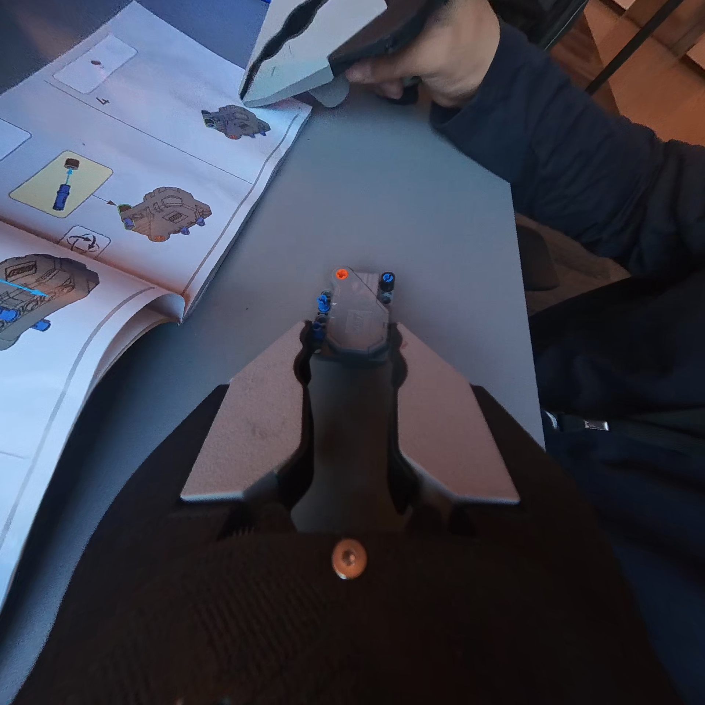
<question>What's farther from the viewpoint: the grey Lego block at (356, 305) or the grey table at (381, 191)?</question>
<answer>grey table</answer>
<question>Depth of the open instruction booklet at (152, 114) minus depth of point (39, 531)? I need it in millimeters. Digits only.</question>
<answer>72</answer>
<question>Guess how far point (363, 91) is from the lens. I need it in millimeters. Digits only.</question>
<answer>258</answer>
